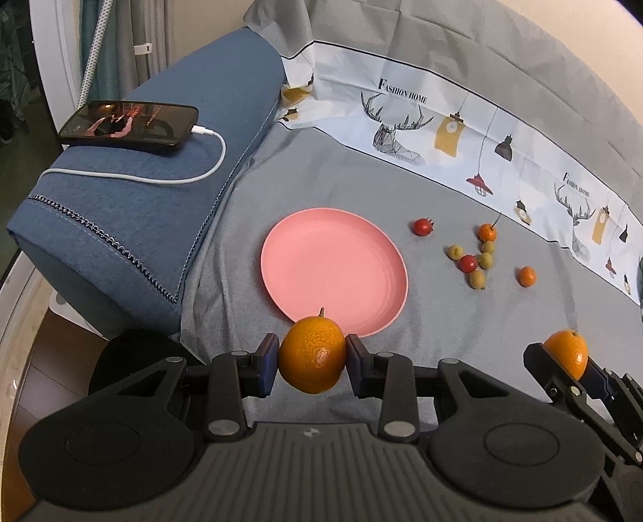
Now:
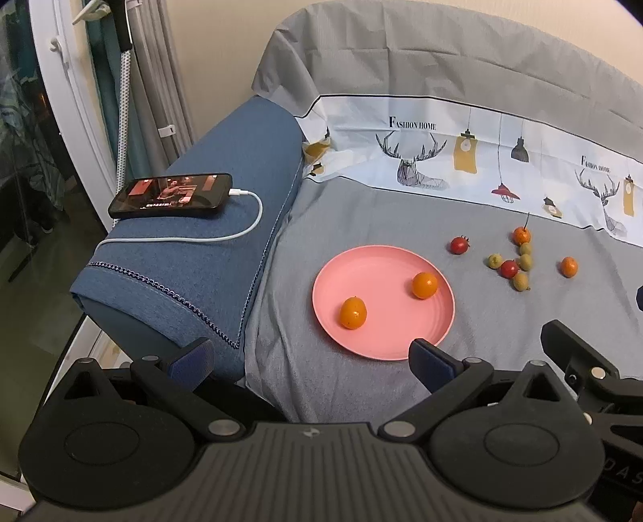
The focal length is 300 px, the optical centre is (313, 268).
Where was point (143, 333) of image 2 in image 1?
[77, 282]
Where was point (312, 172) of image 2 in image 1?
[286, 116]
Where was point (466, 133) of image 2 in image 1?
[456, 116]
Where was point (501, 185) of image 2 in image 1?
[477, 175]
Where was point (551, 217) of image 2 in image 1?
[520, 222]
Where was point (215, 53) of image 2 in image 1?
out of view
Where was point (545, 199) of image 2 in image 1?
[518, 202]
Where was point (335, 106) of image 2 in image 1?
[327, 55]
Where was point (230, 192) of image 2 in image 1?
[193, 129]
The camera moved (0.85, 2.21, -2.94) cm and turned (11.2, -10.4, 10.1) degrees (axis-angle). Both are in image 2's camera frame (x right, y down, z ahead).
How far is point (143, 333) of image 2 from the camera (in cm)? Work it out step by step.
Match in image 1: (77, 282)
Lens distortion: too large to triangulate
Estimated depth: about 25.3 cm
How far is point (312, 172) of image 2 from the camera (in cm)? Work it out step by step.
Match in image 1: (286, 116)
Lens distortion: too large to triangulate
Estimated depth: about 66.7 cm
